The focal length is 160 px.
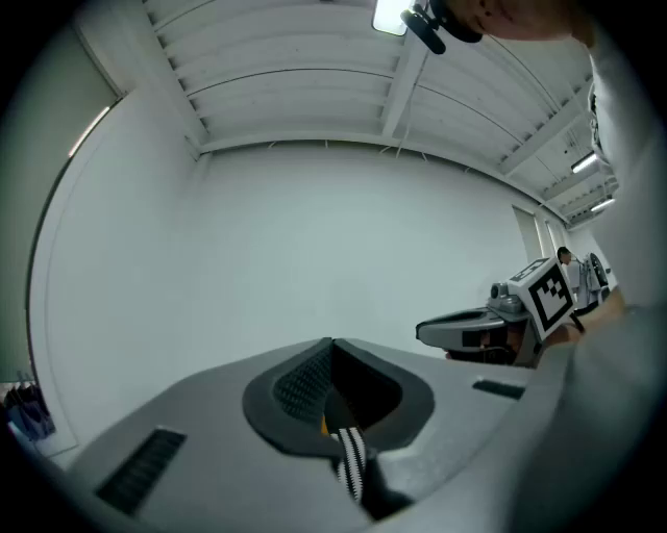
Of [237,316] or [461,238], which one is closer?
[237,316]

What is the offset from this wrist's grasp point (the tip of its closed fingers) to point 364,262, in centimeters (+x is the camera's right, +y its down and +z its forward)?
(24.6, -6.7, 108.0)

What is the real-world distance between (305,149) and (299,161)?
0.218 m

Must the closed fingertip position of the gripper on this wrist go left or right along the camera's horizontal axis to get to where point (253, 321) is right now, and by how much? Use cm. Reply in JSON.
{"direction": "left", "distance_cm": 57.0}

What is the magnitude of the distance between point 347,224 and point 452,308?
1.163 m

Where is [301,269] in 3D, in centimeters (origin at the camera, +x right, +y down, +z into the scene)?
(-21.9, 3.4, 115.4)

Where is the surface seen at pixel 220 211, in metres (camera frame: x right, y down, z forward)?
(-1.020, -0.488, 1.236)

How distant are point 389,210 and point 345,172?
575 mm

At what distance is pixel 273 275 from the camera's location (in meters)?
1.130

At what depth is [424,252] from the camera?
1238 millimetres

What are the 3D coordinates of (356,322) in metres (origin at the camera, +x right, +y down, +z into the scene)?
(0.185, 0.414, 1.077)

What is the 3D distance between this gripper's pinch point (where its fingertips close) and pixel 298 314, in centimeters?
103.6

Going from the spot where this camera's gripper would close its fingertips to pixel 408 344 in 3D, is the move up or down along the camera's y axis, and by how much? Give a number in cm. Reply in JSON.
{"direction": "down", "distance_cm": 55.2}

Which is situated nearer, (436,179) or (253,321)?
(253,321)

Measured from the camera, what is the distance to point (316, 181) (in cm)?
135.9

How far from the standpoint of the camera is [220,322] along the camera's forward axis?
3.326 ft

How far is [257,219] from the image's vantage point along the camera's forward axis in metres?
1.236

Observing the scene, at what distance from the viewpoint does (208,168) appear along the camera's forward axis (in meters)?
1.364

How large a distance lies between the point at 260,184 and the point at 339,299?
4.154 feet

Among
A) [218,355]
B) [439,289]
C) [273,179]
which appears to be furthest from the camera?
[273,179]

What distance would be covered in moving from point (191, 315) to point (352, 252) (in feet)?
4.662

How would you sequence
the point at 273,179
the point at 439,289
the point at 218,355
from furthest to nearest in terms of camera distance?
1. the point at 273,179
2. the point at 439,289
3. the point at 218,355

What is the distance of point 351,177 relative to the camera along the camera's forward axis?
1.394 metres

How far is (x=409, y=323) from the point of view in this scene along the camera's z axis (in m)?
1.088

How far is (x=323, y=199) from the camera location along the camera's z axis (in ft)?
4.310

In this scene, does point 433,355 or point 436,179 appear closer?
point 433,355

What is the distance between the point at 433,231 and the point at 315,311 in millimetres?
1257
